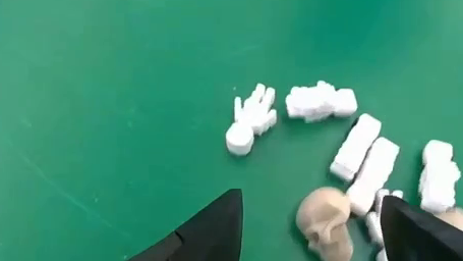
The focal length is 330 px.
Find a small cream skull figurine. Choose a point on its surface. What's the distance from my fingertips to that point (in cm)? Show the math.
Where the fingertips would meet: at (312, 209), depth ~ 10.9 cm
Small cream skull figurine: at (325, 208), depth ~ 13.2 cm
Forward = object depth - fingertip depth = 13.2 - 10.9 = 2.3 cm
Right of the fingertips ~ 0.7 cm
Down from the fingertips ~ 0.4 cm
Straight-line distance = sqrt(forward**2 + right**2 + down**2) = sqrt(2.3**2 + 0.7**2 + 0.4**2) = 2.4 cm
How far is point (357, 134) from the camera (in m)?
0.150
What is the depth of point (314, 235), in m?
0.131
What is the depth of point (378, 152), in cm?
14.6
